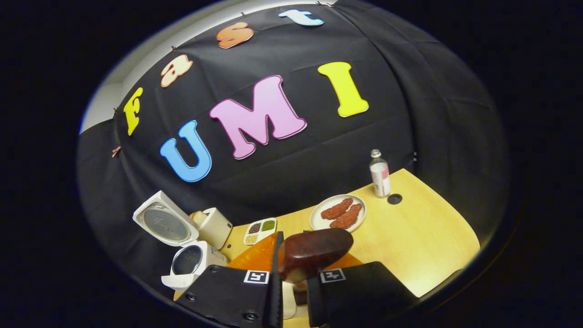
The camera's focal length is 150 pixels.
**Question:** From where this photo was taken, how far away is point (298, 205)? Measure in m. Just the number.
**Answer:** 0.735

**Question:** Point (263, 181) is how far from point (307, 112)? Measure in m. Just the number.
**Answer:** 0.406

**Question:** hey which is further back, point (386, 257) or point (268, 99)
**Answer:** point (268, 99)

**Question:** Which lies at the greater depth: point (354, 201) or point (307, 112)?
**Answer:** point (307, 112)

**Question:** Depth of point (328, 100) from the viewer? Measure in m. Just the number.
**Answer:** 0.565

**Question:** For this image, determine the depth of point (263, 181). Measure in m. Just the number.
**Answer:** 0.681

